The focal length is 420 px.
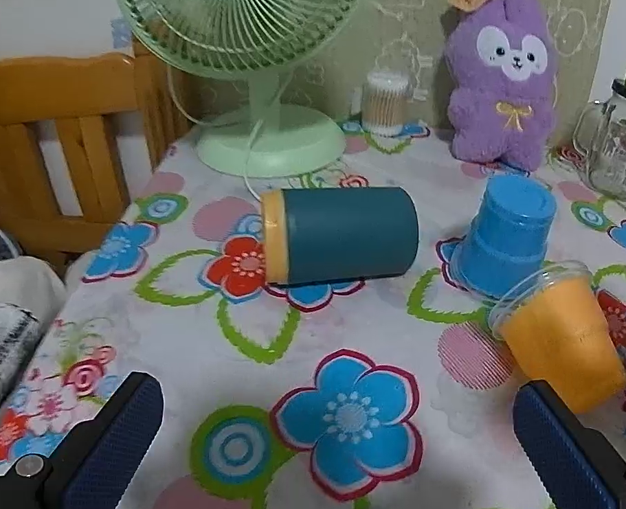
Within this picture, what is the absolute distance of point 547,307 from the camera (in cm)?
21.2

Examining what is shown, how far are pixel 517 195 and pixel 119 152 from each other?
22.62 inches

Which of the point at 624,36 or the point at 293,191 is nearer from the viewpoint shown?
the point at 293,191

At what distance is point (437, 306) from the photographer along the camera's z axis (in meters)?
0.295

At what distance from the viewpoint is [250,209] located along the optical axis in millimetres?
383

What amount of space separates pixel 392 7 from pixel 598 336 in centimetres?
44.7

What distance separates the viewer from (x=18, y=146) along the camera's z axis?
1.886 ft

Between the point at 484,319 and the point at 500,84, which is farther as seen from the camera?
the point at 500,84

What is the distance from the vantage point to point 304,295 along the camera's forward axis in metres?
0.303

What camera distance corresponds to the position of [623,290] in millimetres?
303

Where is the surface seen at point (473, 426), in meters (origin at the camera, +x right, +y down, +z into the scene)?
(0.093, 0.100, 0.219)

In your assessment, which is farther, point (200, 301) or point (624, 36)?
point (624, 36)

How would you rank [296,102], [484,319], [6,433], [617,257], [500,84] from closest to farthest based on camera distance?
[6,433], [484,319], [617,257], [500,84], [296,102]

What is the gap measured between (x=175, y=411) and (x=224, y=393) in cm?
3.2

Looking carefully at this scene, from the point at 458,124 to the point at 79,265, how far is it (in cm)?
55.2

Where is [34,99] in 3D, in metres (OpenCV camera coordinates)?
(-0.430, -0.236, 0.514)

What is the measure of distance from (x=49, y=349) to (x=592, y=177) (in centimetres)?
58.6

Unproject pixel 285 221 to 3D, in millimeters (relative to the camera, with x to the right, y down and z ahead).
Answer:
(-18, -21, 275)

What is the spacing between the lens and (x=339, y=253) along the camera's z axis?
286 millimetres

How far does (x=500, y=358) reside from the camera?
10.09 inches

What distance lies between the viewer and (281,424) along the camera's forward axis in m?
0.223

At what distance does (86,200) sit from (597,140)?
765mm

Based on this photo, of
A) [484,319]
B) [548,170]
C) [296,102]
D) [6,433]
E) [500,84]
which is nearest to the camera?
[6,433]
